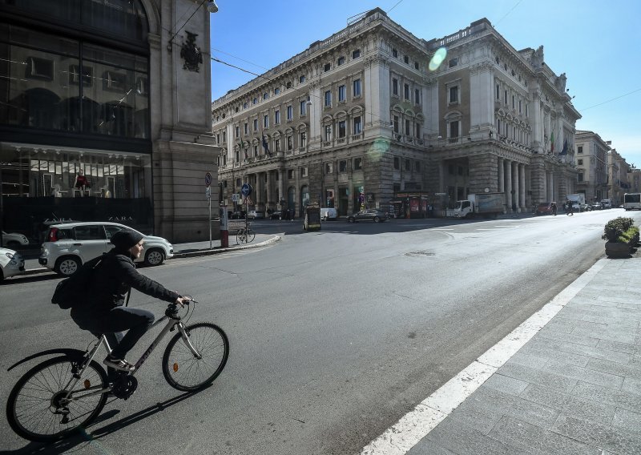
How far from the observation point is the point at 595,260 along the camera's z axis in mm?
10148

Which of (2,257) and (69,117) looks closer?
(2,257)

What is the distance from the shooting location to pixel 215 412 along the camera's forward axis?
3.02m

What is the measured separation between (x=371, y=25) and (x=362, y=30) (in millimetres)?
1321

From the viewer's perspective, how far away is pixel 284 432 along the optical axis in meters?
2.74

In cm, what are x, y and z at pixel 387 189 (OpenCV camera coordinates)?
(778, -442, 4097)

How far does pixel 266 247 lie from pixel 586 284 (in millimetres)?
12095

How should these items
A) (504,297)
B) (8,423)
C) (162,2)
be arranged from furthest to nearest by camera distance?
(162,2) → (504,297) → (8,423)

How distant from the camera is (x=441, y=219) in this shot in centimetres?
3688

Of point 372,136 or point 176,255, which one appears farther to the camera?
point 372,136

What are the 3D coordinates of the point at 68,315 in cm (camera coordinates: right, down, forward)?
(-416, 145, 582)

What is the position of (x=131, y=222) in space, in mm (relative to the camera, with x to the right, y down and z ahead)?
(-9024, -248, 16781)

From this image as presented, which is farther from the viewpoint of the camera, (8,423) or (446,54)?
(446,54)

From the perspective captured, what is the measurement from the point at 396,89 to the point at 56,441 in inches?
1790

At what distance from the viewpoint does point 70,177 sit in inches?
615

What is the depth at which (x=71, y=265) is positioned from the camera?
1014 centimetres

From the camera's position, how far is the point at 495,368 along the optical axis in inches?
146

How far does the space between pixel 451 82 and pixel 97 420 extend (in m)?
51.2

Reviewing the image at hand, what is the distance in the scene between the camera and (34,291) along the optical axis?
8023 millimetres

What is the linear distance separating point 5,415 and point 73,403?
764 millimetres

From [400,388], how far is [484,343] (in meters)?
1.68

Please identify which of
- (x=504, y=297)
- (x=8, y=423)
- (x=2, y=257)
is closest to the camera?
(x=8, y=423)

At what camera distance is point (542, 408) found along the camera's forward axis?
116 inches
